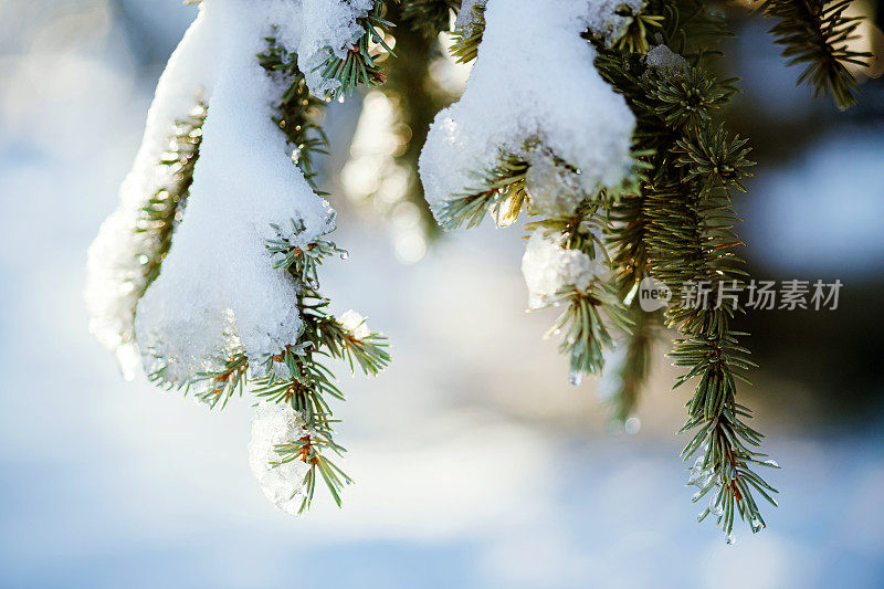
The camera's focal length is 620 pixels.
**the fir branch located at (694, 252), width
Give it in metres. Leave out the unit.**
0.054

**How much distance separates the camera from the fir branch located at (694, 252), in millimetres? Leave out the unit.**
271

